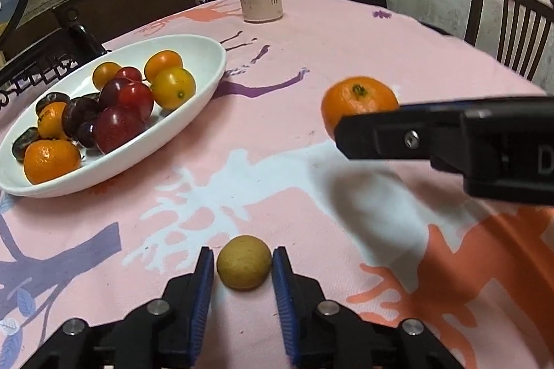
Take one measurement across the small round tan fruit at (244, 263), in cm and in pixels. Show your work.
True span ≈ 2.7 cm
Edges: (244, 235), (244, 292)
Span in the image = 292 − 235 = 57 px
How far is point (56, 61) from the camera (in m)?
0.368
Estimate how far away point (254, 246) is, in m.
0.125
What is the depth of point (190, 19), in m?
0.477
